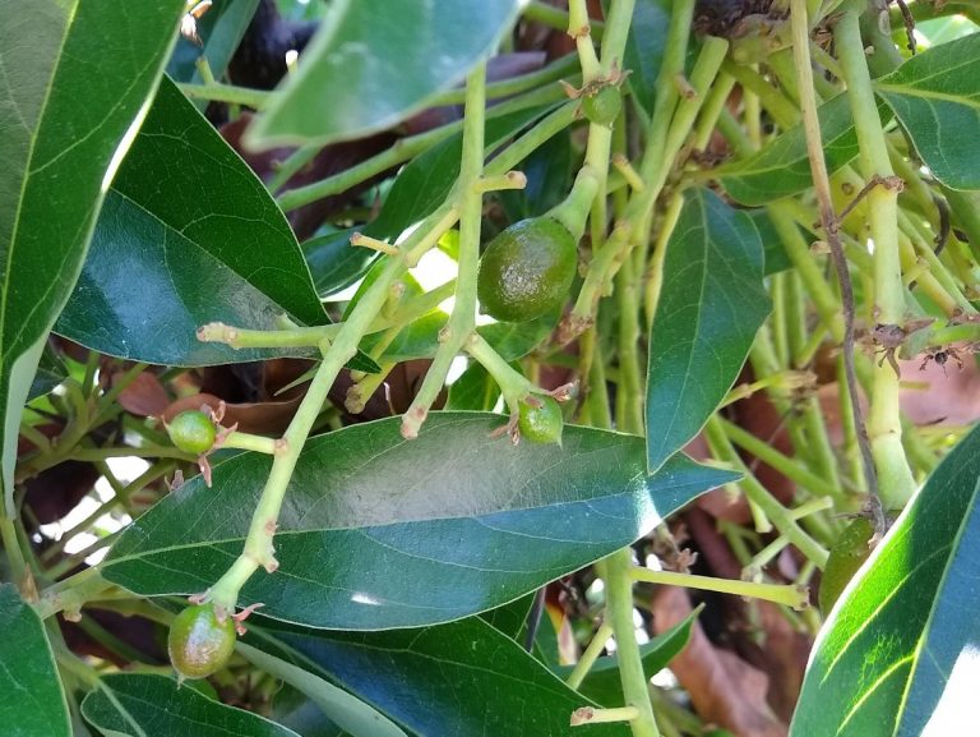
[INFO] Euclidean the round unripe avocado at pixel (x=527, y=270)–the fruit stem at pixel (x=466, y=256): 0.016 m
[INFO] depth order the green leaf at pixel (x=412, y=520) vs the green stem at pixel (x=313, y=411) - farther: The green leaf
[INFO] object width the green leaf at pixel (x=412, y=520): 0.043 m
